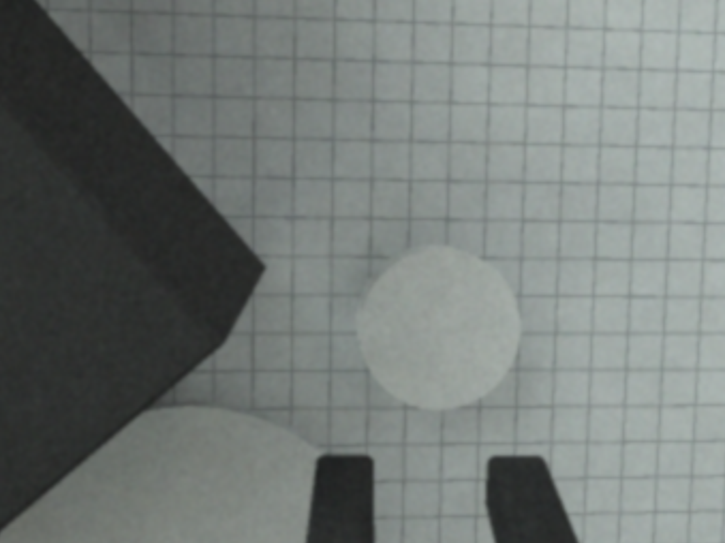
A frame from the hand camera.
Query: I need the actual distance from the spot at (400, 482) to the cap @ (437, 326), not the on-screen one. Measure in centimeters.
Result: Around 4.4 centimeters
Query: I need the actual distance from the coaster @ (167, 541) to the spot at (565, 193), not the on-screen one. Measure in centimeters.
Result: Around 12.7 centimeters
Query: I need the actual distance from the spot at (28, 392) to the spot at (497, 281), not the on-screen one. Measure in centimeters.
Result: Around 10.4 centimeters
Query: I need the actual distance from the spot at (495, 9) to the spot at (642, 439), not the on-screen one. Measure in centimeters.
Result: Around 11.3 centimeters
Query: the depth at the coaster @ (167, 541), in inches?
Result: Around 6.7 inches
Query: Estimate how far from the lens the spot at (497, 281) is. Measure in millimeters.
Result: Around 159 millimeters
